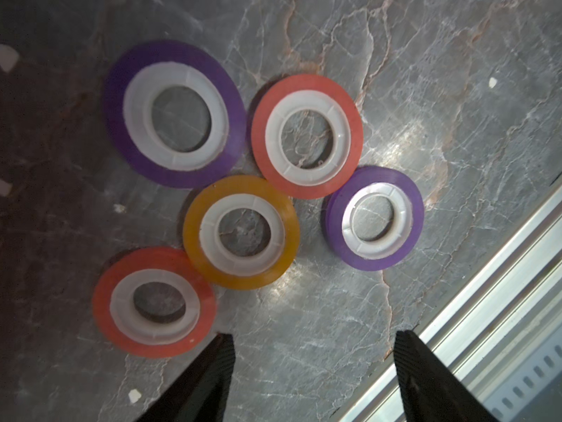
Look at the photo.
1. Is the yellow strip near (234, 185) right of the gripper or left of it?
Left
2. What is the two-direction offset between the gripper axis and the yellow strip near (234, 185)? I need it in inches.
Left 1.5 inches, up 1.8 inches
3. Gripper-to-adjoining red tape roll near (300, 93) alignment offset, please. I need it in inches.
Left 0.3 inches, up 3.3 inches
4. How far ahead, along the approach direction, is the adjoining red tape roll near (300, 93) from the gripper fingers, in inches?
Around 2.1 inches
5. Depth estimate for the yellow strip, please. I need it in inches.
Around 4.4 inches
